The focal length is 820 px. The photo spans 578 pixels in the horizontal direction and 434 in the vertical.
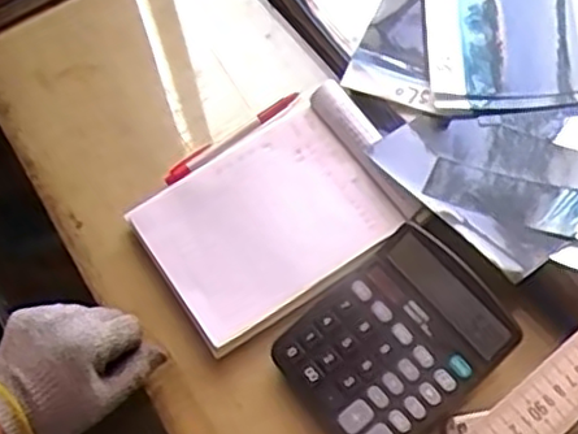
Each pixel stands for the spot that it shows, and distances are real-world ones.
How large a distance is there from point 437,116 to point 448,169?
0.164 feet

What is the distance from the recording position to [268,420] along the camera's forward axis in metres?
0.575

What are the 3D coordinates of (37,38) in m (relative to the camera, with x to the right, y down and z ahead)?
(-0.218, -0.155, 0.705)

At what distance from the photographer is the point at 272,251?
0.615 m

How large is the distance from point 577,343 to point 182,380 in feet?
0.894

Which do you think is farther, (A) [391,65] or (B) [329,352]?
(A) [391,65]

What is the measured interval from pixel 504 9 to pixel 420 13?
0.084 meters

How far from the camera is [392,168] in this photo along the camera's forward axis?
636 millimetres

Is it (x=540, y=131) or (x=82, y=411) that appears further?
(x=540, y=131)

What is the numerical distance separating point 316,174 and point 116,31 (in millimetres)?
209

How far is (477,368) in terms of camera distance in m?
0.558

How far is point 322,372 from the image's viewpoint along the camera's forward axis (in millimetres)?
575

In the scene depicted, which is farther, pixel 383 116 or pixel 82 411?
pixel 383 116

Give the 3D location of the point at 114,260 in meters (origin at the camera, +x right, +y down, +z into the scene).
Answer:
(-0.137, 0.034, 0.643)

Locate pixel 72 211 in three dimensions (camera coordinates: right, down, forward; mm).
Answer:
(-171, -5, 644)

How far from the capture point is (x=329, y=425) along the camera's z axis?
1.850 ft

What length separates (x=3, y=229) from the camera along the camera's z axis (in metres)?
1.347

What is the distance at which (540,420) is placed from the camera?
510mm

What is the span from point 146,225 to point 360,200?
0.548 ft

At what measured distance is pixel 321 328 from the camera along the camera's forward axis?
58.2 cm

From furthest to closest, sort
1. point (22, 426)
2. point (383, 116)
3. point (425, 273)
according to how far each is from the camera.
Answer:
point (383, 116), point (425, 273), point (22, 426)

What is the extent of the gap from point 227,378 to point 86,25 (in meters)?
0.328

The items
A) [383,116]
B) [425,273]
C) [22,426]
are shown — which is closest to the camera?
[22,426]
